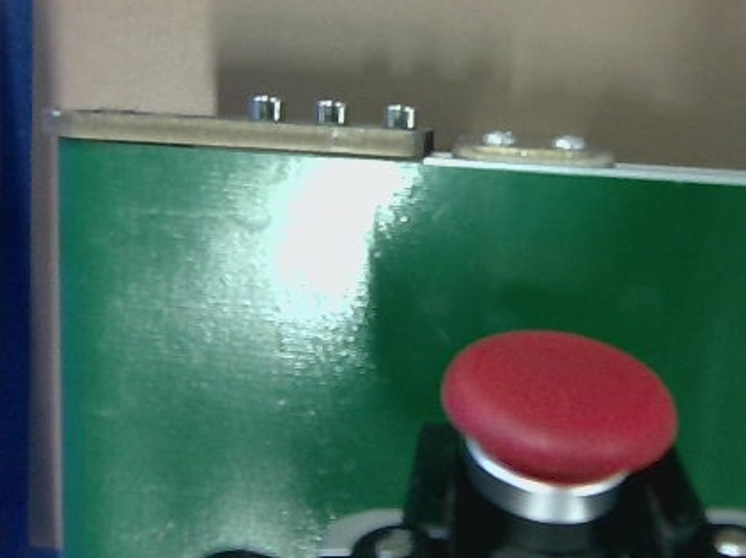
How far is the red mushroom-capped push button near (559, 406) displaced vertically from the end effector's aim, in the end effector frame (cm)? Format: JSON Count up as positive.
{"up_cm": 2.7}

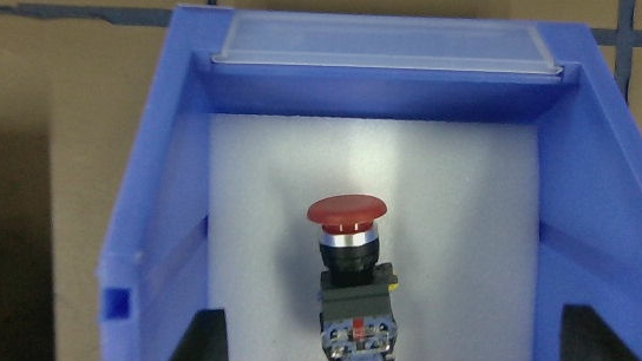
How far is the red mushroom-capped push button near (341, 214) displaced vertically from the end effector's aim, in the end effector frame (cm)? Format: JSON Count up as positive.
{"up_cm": 0.4}

